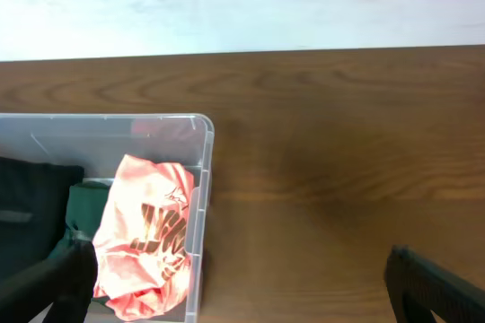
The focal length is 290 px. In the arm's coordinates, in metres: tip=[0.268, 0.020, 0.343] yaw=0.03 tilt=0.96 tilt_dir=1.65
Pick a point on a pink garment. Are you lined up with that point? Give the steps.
Pink garment: at (145, 261)
Going straight down, the gripper lands at: (259, 314)
Gap right in the image ≈ -0.145 m
Gap up in the image ≈ 0.057 m
Image right, in the arm's axes = (cos(yaw), sin(yaw)) = (cos(0.03), sin(0.03)) = (1.000, 0.030)
Image up, in the arm's axes = (-sin(yaw), cos(yaw)) = (-0.030, 1.000)
Move = gap right × image right + gap up × image up = -0.145 × (1.000, 0.030) + 0.057 × (-0.030, 1.000) = (-0.147, 0.053) m
Goal = tip + move = (0.268, 0.020) + (-0.147, 0.053) = (0.121, 0.073) m
Distance to move = √((-0.147)² + 0.053²) = 0.156 m
Lined up (within 0.02 m)? 0.156 ≥ 0.02, so no
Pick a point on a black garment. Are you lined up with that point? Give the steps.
Black garment: at (16, 189)
Going straight down, the gripper lands at: (259, 314)
Gap right in the image ≈ -0.331 m
Gap up in the image ≈ 0.147 m
Image right, in the arm's axes = (cos(yaw), sin(yaw)) = (cos(0.03), sin(0.03)) = (1.000, 0.030)
Image up, in the arm's axes = (-sin(yaw), cos(yaw)) = (-0.030, 1.000)
Move = gap right × image right + gap up × image up = -0.331 × (1.000, 0.030) + 0.147 × (-0.030, 1.000) = (-0.335, 0.137) m
Goal = tip + move = (0.268, 0.020) + (-0.335, 0.137) = (-0.067, 0.157) m
Distance to move = √((-0.335)² + 0.137²) = 0.362 m
Lined up (within 0.02 m)? 0.362 ≥ 0.02, so no
